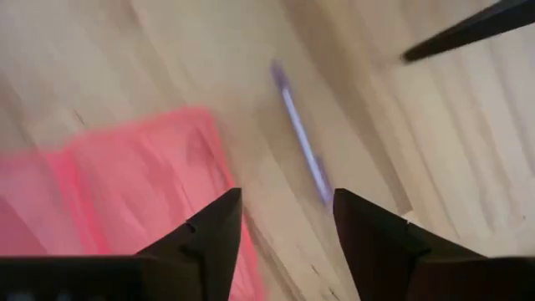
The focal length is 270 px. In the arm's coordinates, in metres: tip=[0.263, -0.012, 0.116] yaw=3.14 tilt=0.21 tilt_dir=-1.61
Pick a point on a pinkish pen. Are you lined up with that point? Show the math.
Pinkish pen: pixel (306, 147)
Spot straight below the gripper: (275, 151)
Gap right in the picture ≈ 0.028 m
Gap up in the picture ≈ 0.004 m
Picture right, in the arm's axes = (cos(yaw), sin(yaw)) = (cos(3.14), sin(3.14)) = (-1.000, 0.002)
Picture up, in the arm's axes = (-sin(yaw), cos(yaw)) = (-0.002, -1.000)
Move = gap right · picture right + gap up · picture up = 0.028 · (-1.000, 0.002) + 0.004 · (-0.002, -1.000) = (-0.028, -0.004) m
New position = tip + move = (0.263, -0.012) + (-0.028, -0.004) = (0.235, -0.016) m
Length of the move = √((-0.028)² + (-0.004)²) = 0.028 m
Lined up (within 0.02 m)? 0.028 ≥ 0.02, so no
